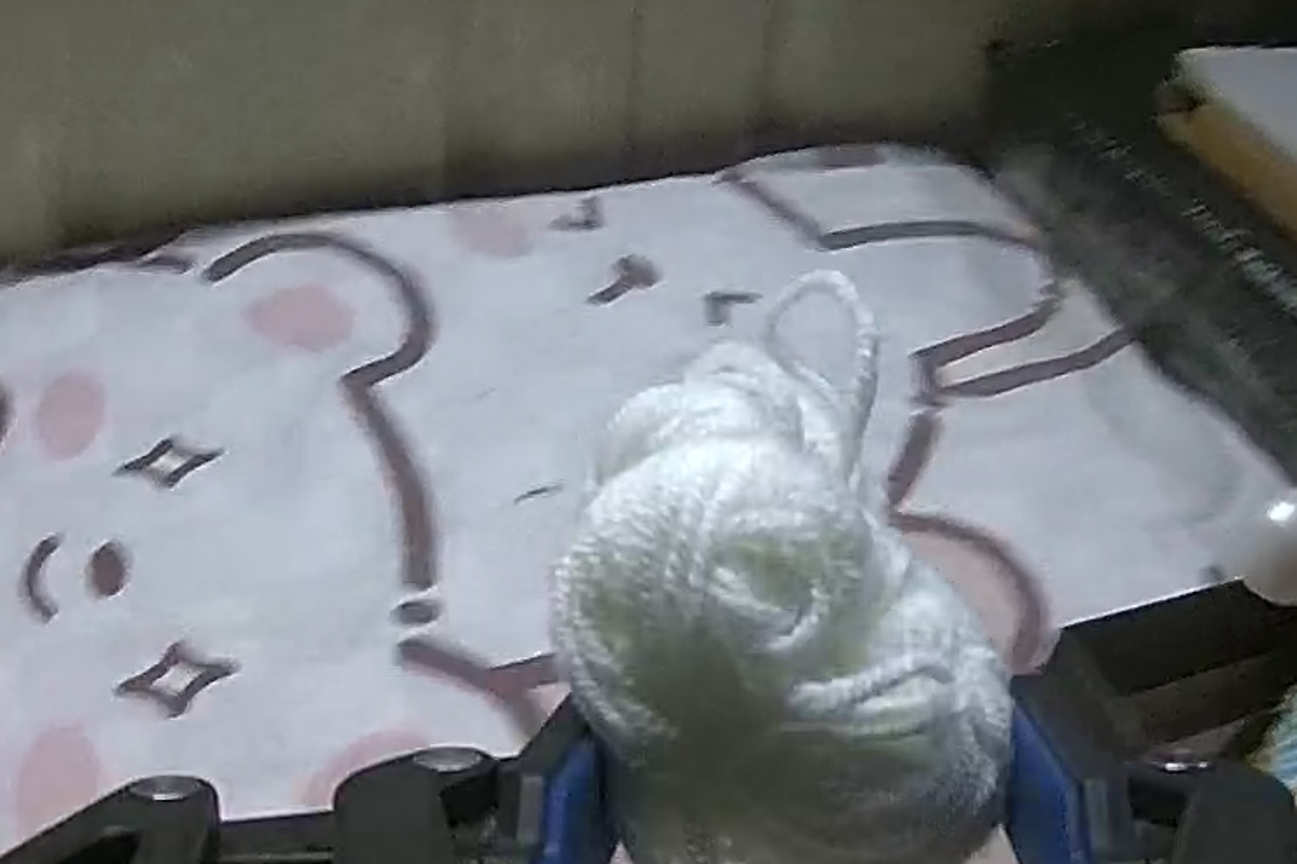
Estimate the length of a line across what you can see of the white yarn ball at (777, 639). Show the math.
Real size ~ 3.9 cm
Endpoints: (584, 713), (940, 578)
Apparent size = sqrt((940 - 584)**2 + (713 - 578)**2) = 381 px
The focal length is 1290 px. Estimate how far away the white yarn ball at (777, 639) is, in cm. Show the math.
Depth = focal length * real size / apparent size = 1290 * 3.9 / 381 = 13.2 cm
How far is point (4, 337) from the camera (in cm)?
45.8
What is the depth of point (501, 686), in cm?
38.3
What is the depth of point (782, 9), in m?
0.629
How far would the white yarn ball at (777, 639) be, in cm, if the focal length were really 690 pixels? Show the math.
Depth = focal length * real size / apparent size = 690 * 3.9 / 381 = 7.1 cm
